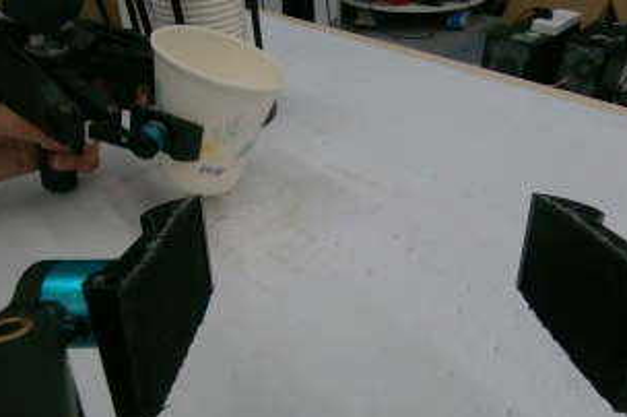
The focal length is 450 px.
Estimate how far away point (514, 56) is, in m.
1.50
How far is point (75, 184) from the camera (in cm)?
33.1
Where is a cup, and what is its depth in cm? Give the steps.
Pixel: (234, 98)
Edge pixels: (154, 87), (257, 135)
Apparent size = sqrt((257 - 154)^2 + (135 - 87)^2) = 114 px
Actual size ≈ 6.3 cm
Distance = focal length * actual size / apparent size = 450 * 6.3 / 114 = 24.9 cm
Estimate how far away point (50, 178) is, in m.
0.31
